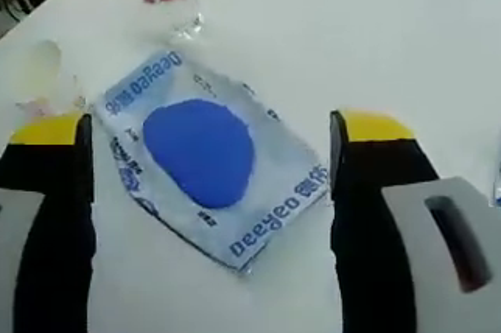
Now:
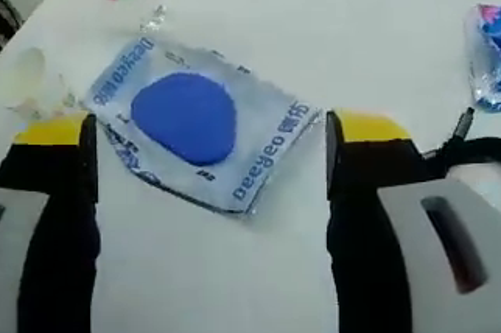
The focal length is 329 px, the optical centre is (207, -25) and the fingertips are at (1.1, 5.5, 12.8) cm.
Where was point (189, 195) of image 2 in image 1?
[184, 235]
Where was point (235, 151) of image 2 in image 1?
[244, 201]
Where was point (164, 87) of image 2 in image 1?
[183, 112]
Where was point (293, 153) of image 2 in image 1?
[304, 219]
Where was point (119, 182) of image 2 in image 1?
[116, 201]
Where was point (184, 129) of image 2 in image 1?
[195, 163]
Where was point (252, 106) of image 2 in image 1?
[274, 158]
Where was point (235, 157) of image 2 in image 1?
[242, 208]
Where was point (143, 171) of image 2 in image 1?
[142, 198]
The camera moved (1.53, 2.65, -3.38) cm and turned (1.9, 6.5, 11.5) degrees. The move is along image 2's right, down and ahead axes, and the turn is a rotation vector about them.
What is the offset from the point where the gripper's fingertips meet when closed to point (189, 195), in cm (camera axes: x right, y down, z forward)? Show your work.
In image 1: (184, 235)
Lens distortion: too large to triangulate
Estimated depth ≈ 20.6 cm
Right of the camera ≈ -1.4 cm
Down from the camera ≈ 16.4 cm
Offset = (right, down, depth) - fingertips = (-1.4, 16.4, 20.6) - (1.1, 5.5, 12.8) = (-2.5, 10.9, 7.8) cm
Between the fingers? no
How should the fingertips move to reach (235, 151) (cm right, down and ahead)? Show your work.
In image 1: (244, 201)
Lens distortion: too large to triangulate
Estimated depth ≈ 22.6 cm
Right of the camera ≈ 2.2 cm
Down from the camera ≈ 13.5 cm
Offset = (right, down, depth) - fingertips = (2.2, 13.5, 22.6) - (1.1, 5.5, 12.8) = (1.1, 8.0, 9.8) cm
Between the fingers? no
